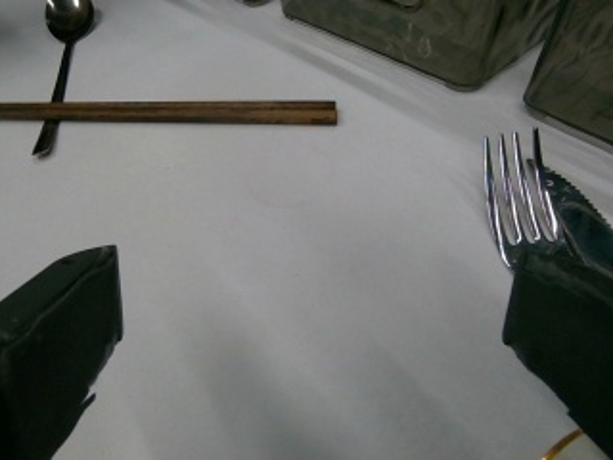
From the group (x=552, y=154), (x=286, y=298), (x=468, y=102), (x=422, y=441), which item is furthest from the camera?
(x=468, y=102)

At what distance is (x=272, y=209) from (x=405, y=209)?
5.3 centimetres

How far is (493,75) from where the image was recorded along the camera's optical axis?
0.213 metres

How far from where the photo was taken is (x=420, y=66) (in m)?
0.221

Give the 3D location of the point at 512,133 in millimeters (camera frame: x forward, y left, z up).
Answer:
(191, -90, 42)

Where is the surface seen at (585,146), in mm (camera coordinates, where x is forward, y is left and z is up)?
(182, -115, 34)

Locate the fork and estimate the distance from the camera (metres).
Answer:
(522,198), 0.167 metres

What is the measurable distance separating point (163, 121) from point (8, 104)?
0.107 metres

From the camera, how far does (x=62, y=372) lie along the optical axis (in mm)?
63

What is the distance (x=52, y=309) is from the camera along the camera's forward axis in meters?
0.061

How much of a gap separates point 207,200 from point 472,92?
138 mm

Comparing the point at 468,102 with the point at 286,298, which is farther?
the point at 468,102

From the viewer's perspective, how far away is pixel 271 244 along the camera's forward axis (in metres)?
0.164

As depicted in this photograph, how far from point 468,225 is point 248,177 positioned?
9.4 centimetres

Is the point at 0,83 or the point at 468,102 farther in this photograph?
the point at 0,83

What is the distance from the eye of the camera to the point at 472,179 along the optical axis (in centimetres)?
17.6

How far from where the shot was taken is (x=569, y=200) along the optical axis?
163 mm

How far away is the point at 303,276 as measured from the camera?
154 mm
